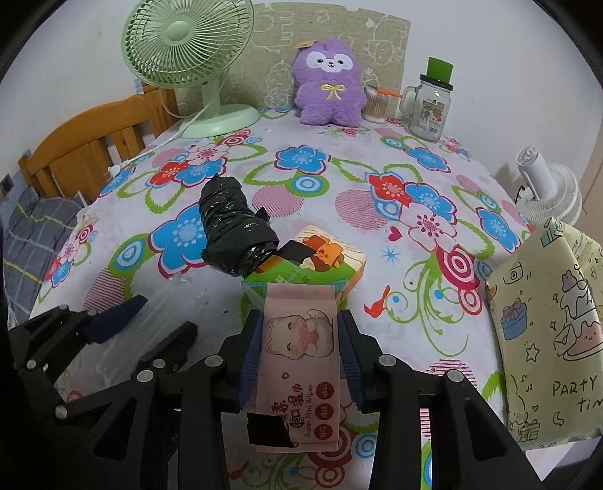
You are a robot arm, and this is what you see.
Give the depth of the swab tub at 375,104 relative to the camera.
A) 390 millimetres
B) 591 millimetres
A
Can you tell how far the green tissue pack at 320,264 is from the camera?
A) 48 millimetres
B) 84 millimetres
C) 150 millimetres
C
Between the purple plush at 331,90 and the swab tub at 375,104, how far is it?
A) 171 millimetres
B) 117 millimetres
B
